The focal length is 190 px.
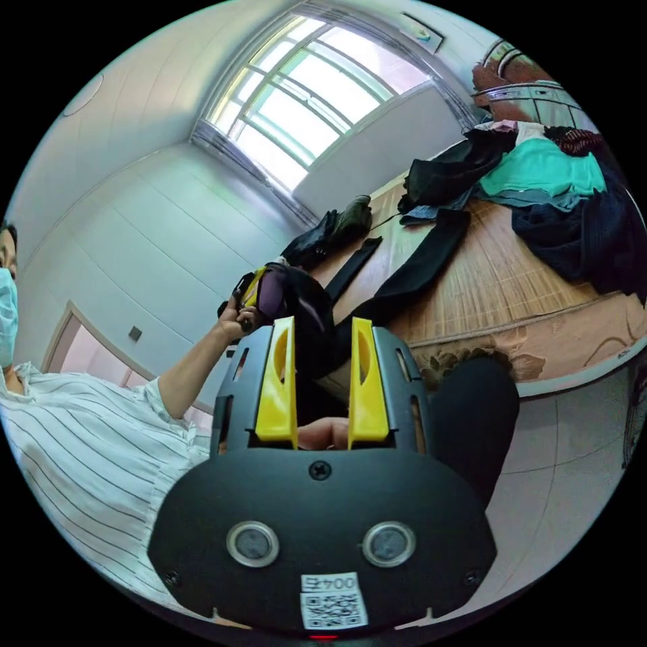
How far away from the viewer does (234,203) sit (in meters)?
2.184

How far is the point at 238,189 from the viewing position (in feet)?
7.382

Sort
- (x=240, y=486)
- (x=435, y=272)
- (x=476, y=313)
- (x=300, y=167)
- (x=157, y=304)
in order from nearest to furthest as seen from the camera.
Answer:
1. (x=240, y=486)
2. (x=476, y=313)
3. (x=435, y=272)
4. (x=157, y=304)
5. (x=300, y=167)

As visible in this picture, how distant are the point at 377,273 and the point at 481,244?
37.7 cm

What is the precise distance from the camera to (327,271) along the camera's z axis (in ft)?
3.533

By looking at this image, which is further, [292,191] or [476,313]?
[292,191]

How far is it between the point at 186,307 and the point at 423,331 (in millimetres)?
2074

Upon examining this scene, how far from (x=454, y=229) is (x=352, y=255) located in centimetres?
52.8

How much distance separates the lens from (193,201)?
69.56 inches

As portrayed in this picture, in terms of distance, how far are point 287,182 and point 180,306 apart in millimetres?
2411

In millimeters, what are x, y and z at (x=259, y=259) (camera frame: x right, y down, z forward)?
(-873, -911, 2321)

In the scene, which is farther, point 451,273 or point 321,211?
point 321,211

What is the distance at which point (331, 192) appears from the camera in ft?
7.404

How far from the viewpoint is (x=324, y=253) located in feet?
3.959

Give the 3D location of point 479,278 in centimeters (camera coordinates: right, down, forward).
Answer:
(35.6, -11.5, 33.5)

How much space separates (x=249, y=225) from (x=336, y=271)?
2.078 metres

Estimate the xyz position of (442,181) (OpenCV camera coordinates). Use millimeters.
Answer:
(477, -592, 530)

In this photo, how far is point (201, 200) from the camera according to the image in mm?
1849

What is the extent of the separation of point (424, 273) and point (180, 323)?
204.8cm

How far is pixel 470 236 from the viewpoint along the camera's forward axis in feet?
1.348

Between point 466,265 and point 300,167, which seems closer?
point 466,265

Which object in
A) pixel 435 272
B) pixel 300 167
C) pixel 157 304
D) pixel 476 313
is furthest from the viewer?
pixel 300 167

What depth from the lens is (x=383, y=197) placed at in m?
1.207
